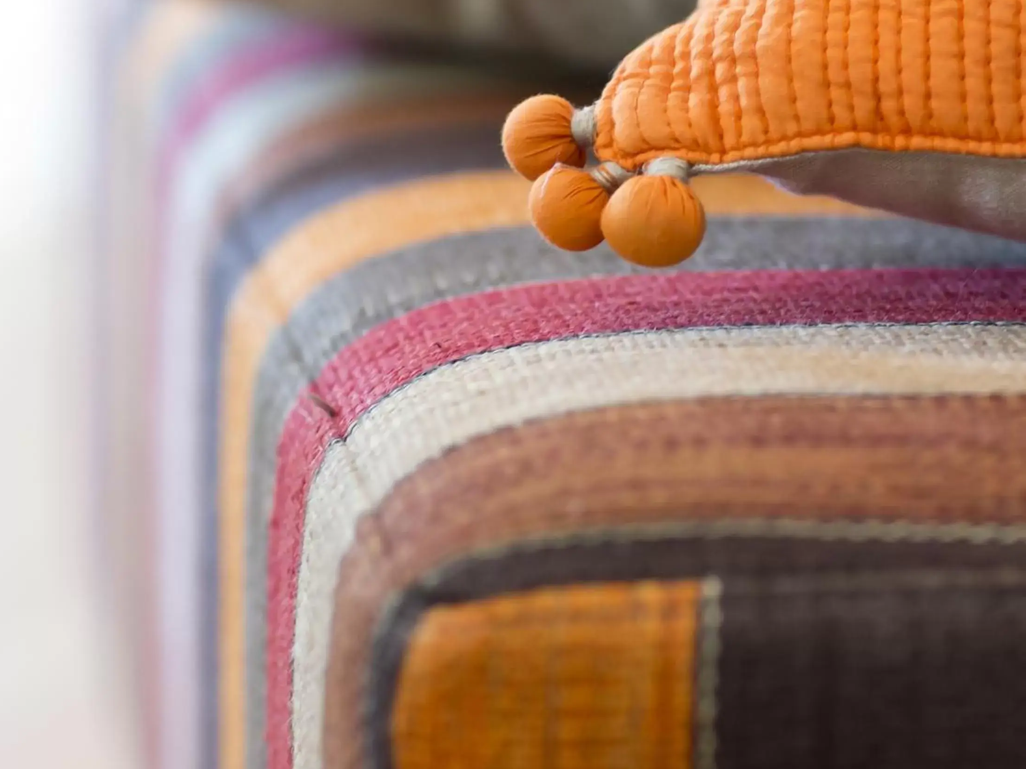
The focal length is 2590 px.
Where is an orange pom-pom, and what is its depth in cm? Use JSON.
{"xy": [654, 220], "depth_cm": 45.3}
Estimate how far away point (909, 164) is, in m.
0.481
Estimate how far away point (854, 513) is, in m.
0.430
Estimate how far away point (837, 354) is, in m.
0.469
